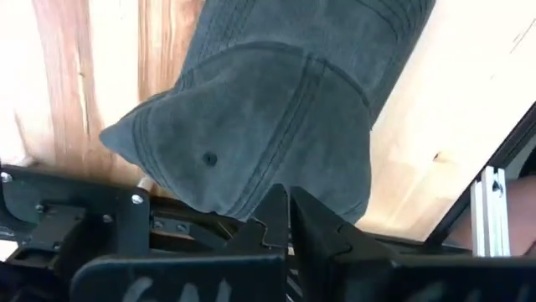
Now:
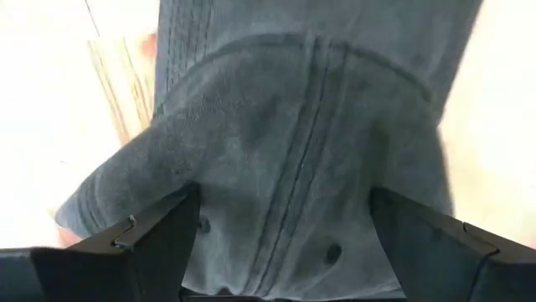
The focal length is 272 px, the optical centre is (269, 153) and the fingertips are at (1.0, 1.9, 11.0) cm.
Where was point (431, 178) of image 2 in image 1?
[362, 155]
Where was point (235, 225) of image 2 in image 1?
[239, 158]
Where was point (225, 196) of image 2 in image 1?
[236, 138]
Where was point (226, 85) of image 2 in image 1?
[251, 67]
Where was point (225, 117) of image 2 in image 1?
[248, 87]
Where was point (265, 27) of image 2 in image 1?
[280, 38]
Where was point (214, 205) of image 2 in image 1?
[227, 142]
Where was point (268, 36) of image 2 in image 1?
[281, 44]
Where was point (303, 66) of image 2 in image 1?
[300, 68]
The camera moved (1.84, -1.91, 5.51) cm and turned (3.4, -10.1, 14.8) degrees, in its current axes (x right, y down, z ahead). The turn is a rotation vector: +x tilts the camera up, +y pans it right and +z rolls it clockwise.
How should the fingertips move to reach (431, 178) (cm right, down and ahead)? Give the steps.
Same point in image 1: (362, 155)
Lens distortion: small
Corrected for the turn = (362, 155) rotated by (-3.4, 10.1, -14.8) degrees = (418, 140)
Disparity in y = 140 − 178 = -38 px
Pixels from centre = 140 − 153 = -13 px
Depth = (focal length × move down − pixels from centre × move ahead) ÷ disparity = (272 × (-1.91) − (-13) × 5.51) ÷ (-38) = (-519.52 − (-71.63)) ÷ (-38) = -447.89 ÷ (-38) = 11.8 cm
Right of the camera = (x − centre x) × depth ÷ focal length = (431 − 269) × 11.8 ÷ 272 = 7.0 cm
Down from the camera = (y − centre y) × depth ÷ focal length = (178 − 153) × 11.8 ÷ 272 = 1.1 cm
From the fingertips = (right, down, depth) − fingertips = (7.0, 1.1, 11.8) − (1.0, 1.9, 11.0) = (6.0, -0.8, 0.8) cm
Between the fingers? no
